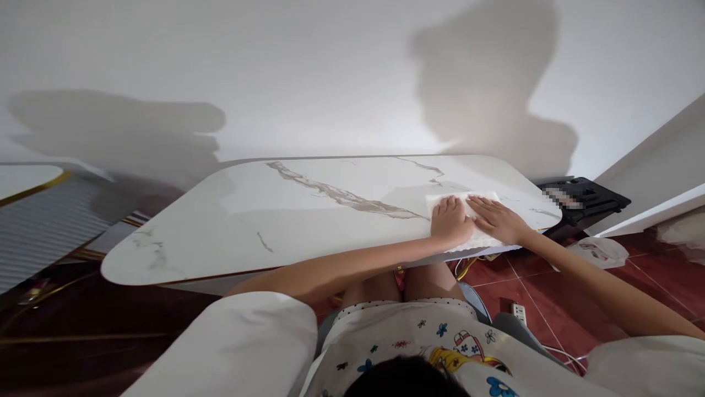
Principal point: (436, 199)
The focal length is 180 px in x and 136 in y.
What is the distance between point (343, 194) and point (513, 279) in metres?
1.270

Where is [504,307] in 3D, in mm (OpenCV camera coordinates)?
(384, 805, 987)

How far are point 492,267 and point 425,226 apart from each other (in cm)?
111.0

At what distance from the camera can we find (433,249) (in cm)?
26.4

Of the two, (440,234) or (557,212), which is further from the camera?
(557,212)

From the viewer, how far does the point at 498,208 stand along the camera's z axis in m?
0.364

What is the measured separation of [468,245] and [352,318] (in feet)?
1.208

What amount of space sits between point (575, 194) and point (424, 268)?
0.765m

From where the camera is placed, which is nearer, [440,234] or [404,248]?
[404,248]

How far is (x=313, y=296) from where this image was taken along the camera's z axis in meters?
0.190

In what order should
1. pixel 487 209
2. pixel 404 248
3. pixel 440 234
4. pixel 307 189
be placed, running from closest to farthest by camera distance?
pixel 404 248 → pixel 440 234 → pixel 487 209 → pixel 307 189

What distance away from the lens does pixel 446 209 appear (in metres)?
0.351

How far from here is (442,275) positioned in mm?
541

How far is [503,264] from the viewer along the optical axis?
48.81 inches

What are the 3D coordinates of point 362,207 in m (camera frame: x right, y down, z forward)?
(-0.160, 0.024, 0.384)

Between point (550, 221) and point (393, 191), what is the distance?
0.383 m

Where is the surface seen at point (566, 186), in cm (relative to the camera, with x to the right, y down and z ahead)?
(64.5, -7.7, 86.9)

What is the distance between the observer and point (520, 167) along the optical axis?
84.8 cm

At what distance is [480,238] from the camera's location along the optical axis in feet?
1.055

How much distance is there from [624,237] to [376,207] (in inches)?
96.44

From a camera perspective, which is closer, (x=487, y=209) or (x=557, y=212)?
(x=487, y=209)

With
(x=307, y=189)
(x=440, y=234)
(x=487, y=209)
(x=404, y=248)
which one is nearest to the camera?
(x=404, y=248)

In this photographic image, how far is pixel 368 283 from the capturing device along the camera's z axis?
488mm
